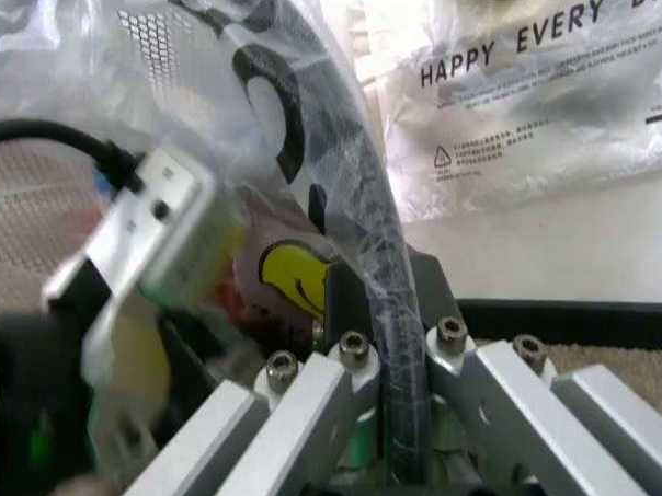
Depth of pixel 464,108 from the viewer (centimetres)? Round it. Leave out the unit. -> 34
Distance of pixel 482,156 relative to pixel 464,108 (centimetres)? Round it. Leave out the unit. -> 4
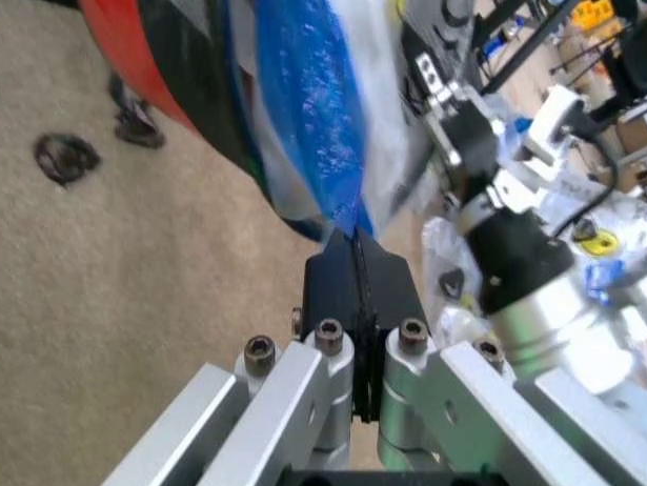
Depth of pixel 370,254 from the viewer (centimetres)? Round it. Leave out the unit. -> 12
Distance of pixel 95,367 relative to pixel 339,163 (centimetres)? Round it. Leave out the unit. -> 38
